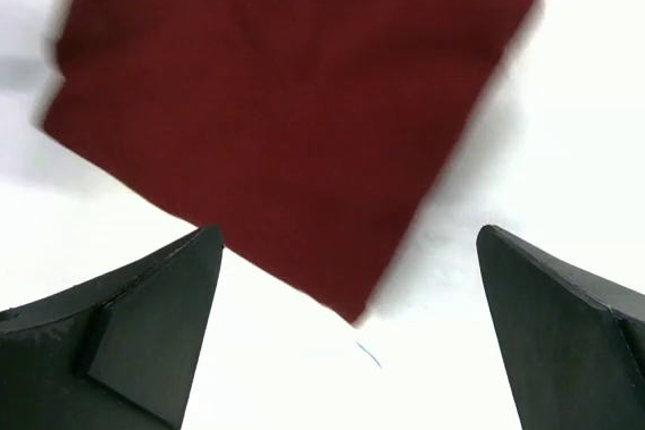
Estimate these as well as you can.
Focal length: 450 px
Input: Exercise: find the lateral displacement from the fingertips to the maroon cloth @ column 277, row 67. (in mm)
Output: From here, 39mm left.
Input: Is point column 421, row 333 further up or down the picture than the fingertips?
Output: Point column 421, row 333 is further down in the picture.
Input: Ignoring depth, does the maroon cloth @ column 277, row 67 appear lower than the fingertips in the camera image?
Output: No.
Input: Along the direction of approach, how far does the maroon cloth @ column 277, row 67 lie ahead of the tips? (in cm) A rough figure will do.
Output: Around 12cm to go.
